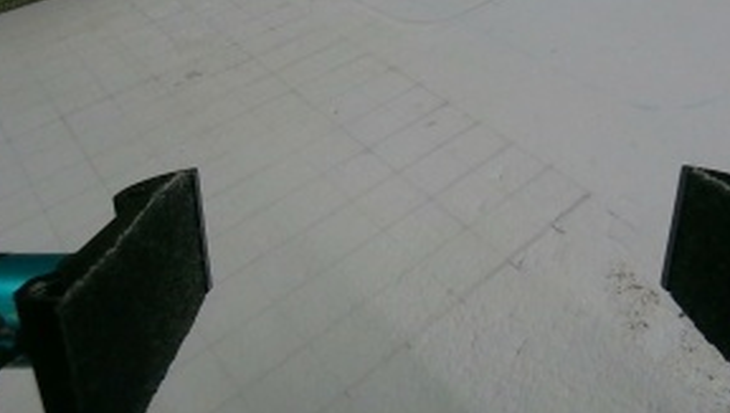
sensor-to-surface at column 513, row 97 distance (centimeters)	25.4
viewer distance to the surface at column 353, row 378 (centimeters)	16.7
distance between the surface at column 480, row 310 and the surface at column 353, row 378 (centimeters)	4.6
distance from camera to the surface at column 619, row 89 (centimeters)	25.3
